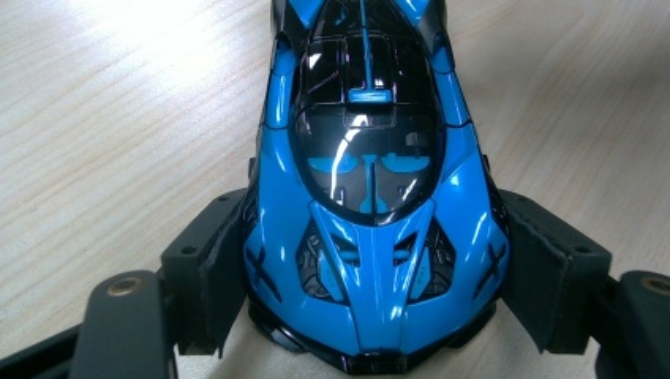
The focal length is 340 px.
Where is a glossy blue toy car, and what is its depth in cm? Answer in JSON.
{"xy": [375, 255], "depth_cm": 7.5}
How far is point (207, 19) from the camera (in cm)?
16.5
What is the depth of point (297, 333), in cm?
7.4
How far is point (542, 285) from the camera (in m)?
0.068
